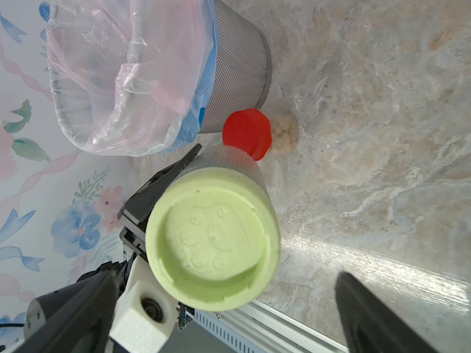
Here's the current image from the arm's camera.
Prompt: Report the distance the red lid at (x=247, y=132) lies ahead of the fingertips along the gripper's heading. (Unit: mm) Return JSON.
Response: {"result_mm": 245}

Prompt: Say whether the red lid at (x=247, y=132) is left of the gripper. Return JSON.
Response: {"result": false}

